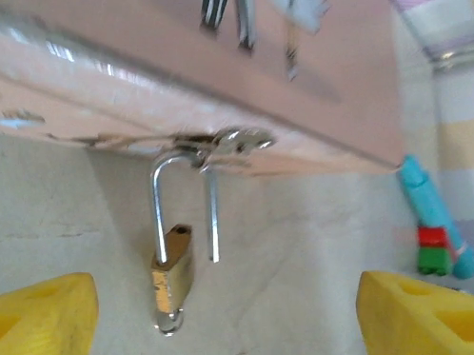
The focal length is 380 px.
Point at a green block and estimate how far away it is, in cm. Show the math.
Pixel: (434, 260)
Opposite edges: (418, 261), (451, 261)
Span in the image = 451 - 418 = 33 px
True span ≈ 4.0 cm
Distance = focal length × true span / span in the image = 380 × 4.0 / 33 = 46.1 cm
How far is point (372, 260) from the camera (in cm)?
36.5
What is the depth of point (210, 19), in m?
0.095
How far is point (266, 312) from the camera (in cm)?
23.3
